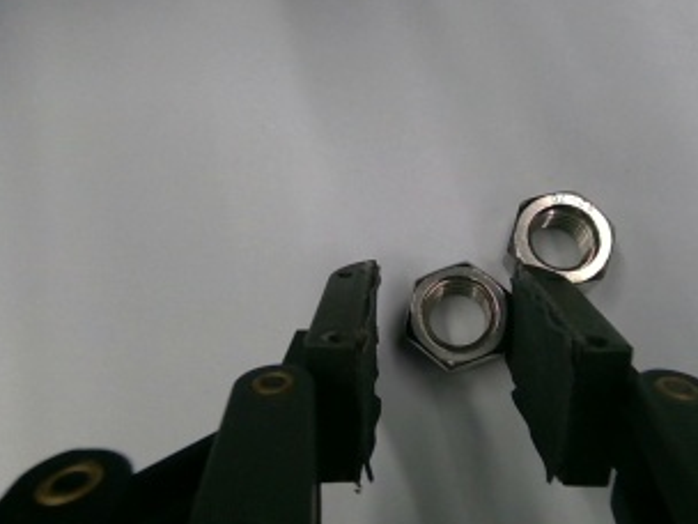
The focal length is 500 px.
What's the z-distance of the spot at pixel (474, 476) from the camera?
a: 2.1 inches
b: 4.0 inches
b
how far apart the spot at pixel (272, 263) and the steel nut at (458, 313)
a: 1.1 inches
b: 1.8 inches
b
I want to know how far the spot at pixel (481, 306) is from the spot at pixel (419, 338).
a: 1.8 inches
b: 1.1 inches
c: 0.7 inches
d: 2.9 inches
c
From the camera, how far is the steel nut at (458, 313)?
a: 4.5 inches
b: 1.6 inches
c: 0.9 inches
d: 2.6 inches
a
